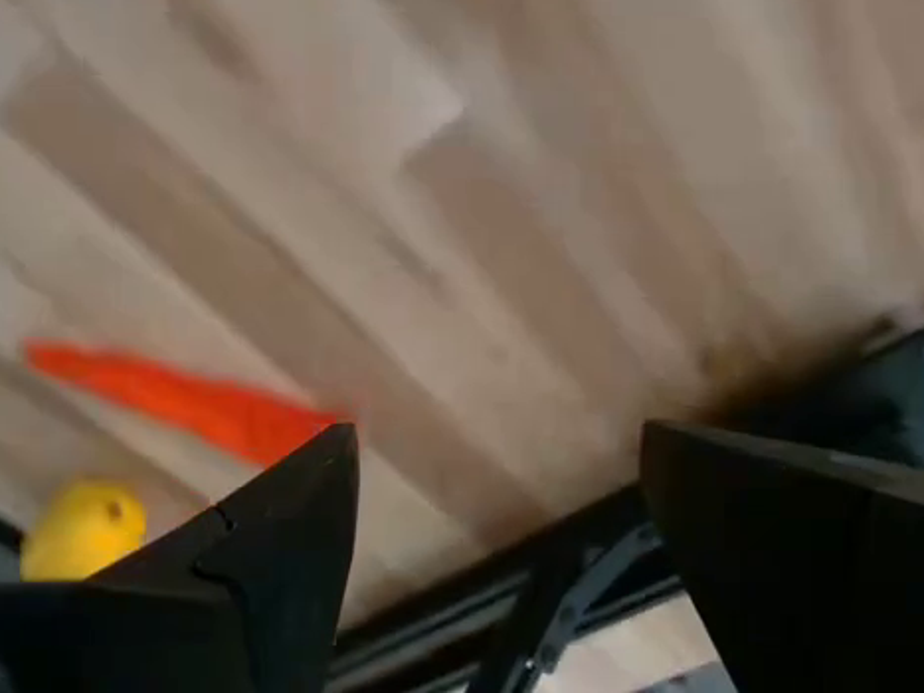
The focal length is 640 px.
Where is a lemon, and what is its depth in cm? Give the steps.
Position in the image: (82, 529)
Edges: (30, 529), (145, 529)
Apparent span = 145 - 30 = 115 px
Actual span ≈ 5.3 cm
Depth = focal length × actual span / apparent span = 640 × 5.3 / 115 = 29.5 cm
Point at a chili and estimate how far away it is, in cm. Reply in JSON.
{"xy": [184, 408], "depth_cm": 29.6}
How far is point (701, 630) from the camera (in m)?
0.387
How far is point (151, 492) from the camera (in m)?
0.325
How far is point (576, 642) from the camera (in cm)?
38.6
